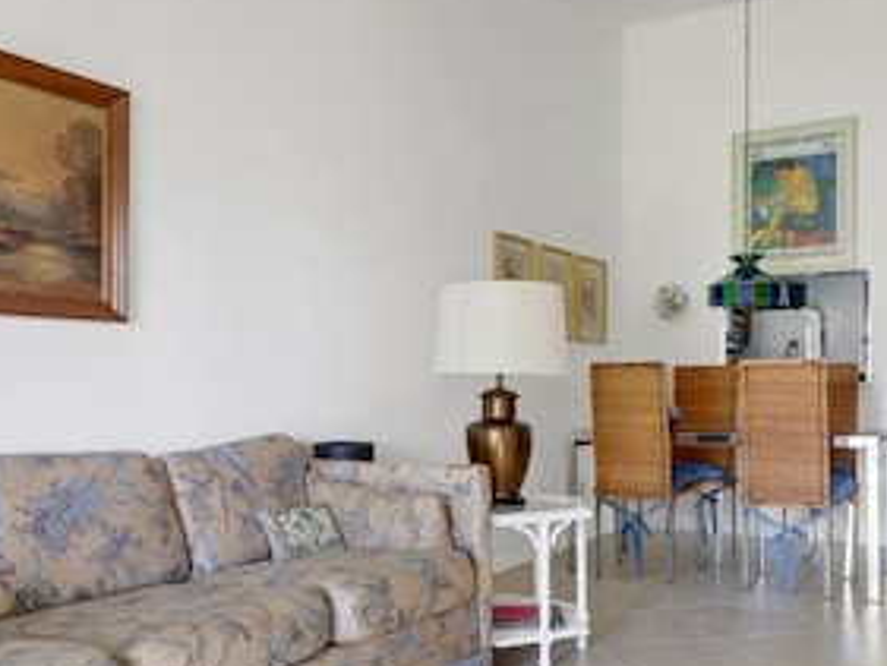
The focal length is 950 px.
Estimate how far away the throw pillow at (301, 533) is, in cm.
299.1
